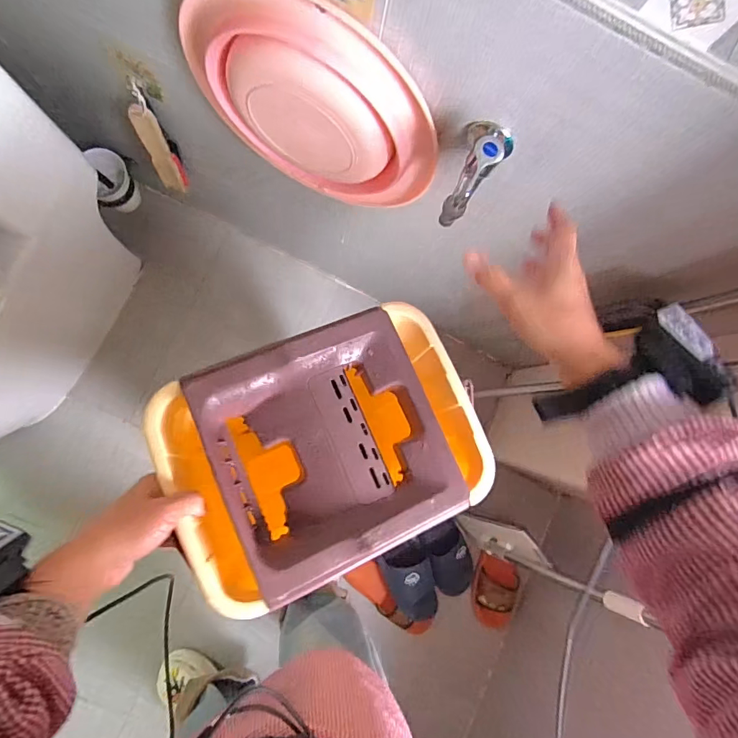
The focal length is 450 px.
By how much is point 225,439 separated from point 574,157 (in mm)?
431

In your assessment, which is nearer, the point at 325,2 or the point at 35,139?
the point at 325,2

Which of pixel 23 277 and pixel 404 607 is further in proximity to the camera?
pixel 404 607

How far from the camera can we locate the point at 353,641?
2.593 ft

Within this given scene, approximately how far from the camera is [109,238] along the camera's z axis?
879mm

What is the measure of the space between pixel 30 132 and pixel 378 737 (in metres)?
0.882

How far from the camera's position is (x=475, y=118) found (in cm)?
42.5

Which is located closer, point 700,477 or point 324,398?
point 700,477

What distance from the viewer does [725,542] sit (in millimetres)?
240

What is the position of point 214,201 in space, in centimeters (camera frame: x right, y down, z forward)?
(-35.6, -38.5, 103.1)

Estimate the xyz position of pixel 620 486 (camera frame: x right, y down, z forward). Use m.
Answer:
(0.160, 0.075, 0.285)

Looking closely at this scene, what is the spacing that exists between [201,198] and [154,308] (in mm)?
284

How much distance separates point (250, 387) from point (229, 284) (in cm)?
73.8

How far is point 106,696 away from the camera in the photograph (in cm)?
104.0

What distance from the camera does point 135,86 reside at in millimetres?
634

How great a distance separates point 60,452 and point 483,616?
113.3 cm

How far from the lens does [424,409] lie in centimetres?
44.6

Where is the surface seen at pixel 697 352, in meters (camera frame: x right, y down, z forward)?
(0.219, -0.011, 0.299)

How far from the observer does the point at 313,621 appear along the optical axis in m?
0.825

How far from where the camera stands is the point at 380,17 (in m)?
0.366

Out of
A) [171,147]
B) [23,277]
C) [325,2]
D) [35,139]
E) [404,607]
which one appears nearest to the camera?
[325,2]

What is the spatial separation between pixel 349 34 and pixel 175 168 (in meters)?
0.539

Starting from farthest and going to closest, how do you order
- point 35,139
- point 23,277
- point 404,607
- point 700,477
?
point 404,607
point 23,277
point 35,139
point 700,477
